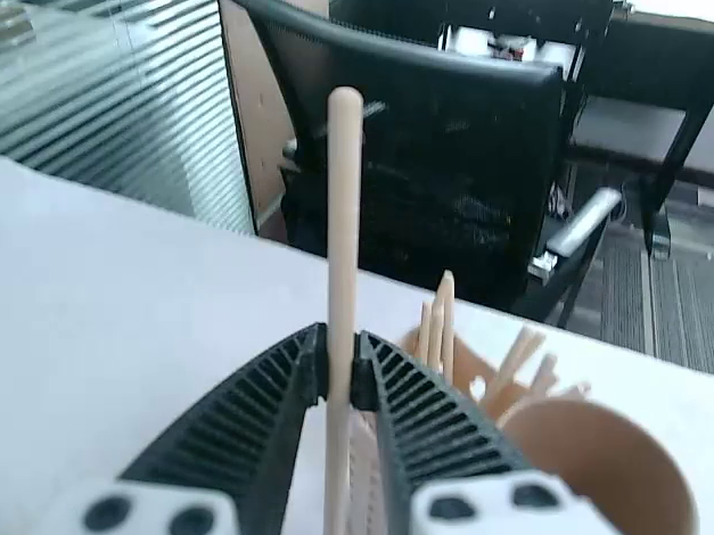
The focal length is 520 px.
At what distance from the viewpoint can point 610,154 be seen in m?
2.015

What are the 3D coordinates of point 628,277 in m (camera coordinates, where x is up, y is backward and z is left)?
(-0.030, -1.641, -0.852)

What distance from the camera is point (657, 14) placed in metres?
1.369

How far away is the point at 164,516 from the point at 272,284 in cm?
47.5

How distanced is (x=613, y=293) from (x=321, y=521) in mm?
1474

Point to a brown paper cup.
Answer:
(609, 450)

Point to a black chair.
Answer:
(450, 164)

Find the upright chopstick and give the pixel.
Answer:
(344, 198)

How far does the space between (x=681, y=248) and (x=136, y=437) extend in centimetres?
184.2

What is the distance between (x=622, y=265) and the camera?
167.7 cm

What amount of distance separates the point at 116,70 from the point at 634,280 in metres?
1.529

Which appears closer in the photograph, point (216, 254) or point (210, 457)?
point (210, 457)

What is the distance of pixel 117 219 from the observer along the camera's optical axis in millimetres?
624

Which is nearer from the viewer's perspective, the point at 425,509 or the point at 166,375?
the point at 425,509

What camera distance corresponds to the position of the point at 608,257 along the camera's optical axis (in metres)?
1.710

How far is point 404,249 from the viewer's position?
80.2 centimetres

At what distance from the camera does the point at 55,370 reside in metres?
0.457

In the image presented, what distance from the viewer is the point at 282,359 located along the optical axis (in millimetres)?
117

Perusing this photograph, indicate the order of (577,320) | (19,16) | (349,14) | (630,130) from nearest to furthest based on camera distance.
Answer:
(19,16)
(349,14)
(577,320)
(630,130)

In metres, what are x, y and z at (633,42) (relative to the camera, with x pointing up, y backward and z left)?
(0.620, -1.426, -0.763)
